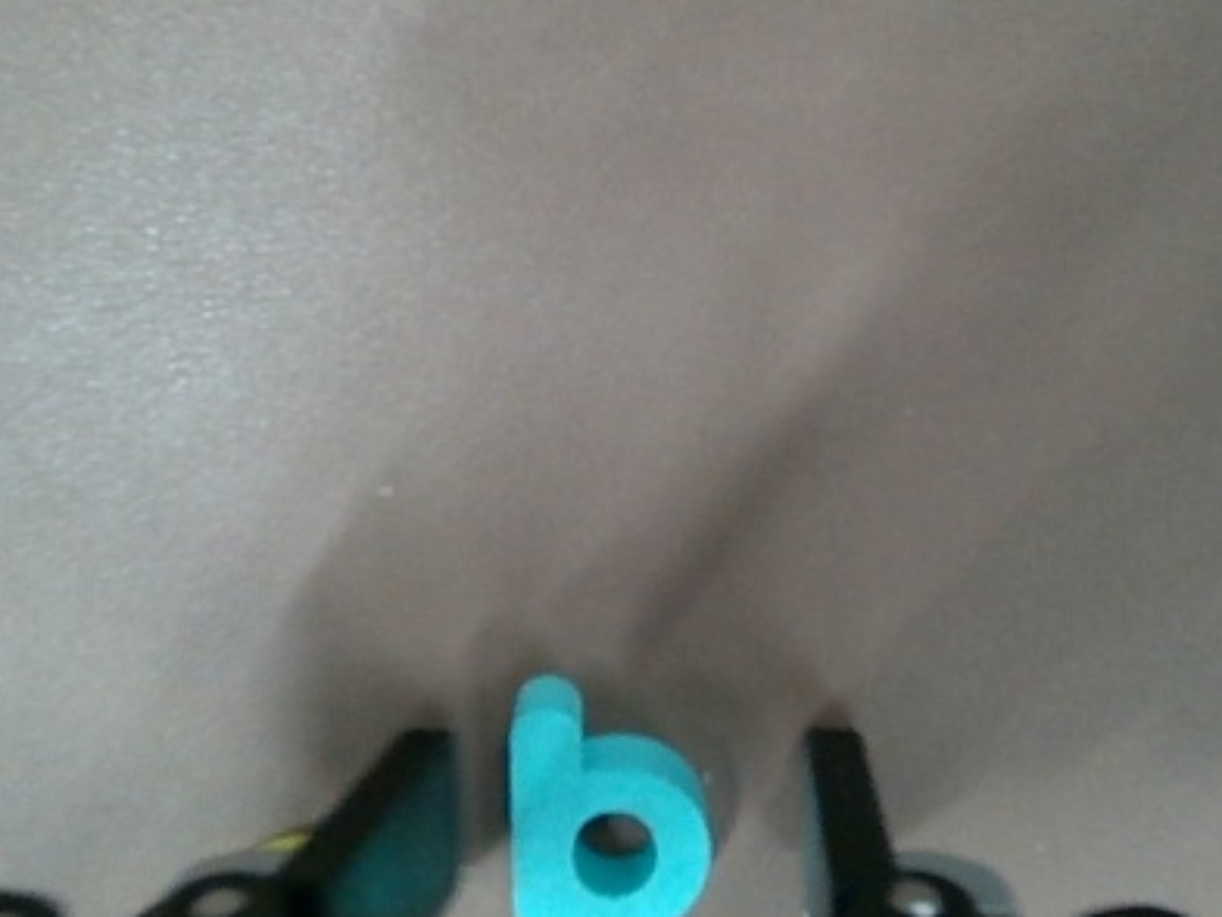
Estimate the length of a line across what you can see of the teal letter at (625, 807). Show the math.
True span ≈ 2.3 cm
Edges: (512, 807), (702, 807)
Apparent span = 702 - 512 = 190 px
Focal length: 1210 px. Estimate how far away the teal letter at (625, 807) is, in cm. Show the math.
Distance = focal length * true span / apparent span = 1210 * 2.3 / 190 = 14.6 cm
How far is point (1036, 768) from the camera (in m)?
0.157
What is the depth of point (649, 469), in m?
0.146
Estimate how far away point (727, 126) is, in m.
0.138
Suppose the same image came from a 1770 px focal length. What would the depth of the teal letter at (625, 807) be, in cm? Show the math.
Distance = focal length * true span / apparent span = 1770 * 2.3 / 190 = 21.4 cm
